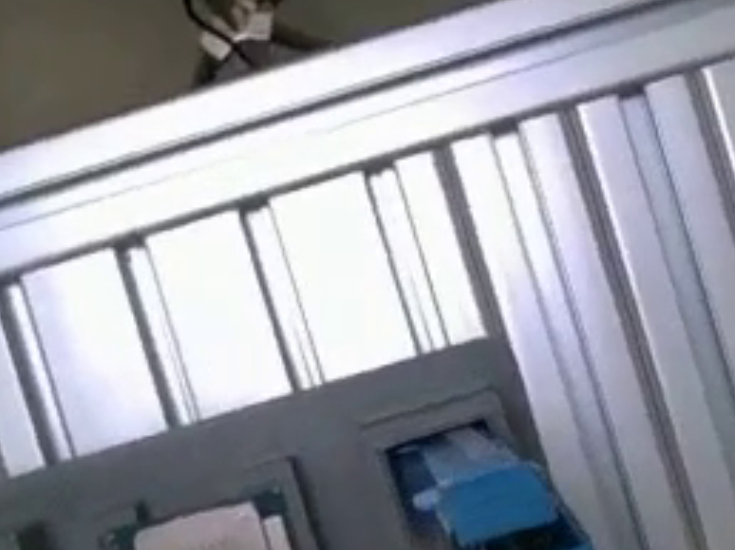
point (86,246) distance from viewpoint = 34 centimetres
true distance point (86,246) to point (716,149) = 19 centimetres
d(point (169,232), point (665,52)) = 16 centimetres
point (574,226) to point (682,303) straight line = 4 centimetres
